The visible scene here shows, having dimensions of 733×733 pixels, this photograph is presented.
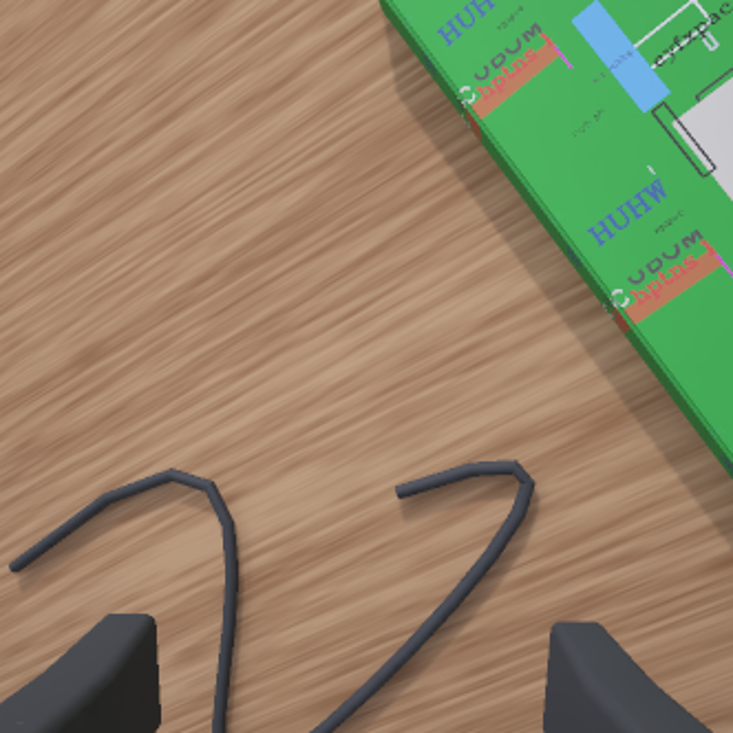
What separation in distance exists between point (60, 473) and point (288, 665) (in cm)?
10.1

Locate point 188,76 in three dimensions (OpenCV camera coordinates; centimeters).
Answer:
(-5.6, -9.0, 21.1)

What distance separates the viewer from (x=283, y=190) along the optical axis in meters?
0.200

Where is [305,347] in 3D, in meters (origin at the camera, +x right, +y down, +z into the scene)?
(-0.018, -0.005, 0.195)

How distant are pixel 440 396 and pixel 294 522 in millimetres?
60

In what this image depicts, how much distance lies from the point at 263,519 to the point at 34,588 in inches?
3.58

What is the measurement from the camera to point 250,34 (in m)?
0.207

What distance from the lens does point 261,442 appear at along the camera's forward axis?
19.6 cm

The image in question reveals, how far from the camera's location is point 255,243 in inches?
7.93

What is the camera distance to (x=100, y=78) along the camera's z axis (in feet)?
0.721

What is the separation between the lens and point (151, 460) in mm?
206

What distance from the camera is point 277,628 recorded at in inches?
7.50

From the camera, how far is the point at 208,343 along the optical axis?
203mm

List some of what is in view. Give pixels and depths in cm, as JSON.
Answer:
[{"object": "book", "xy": [674, 171], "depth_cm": 15.9}]
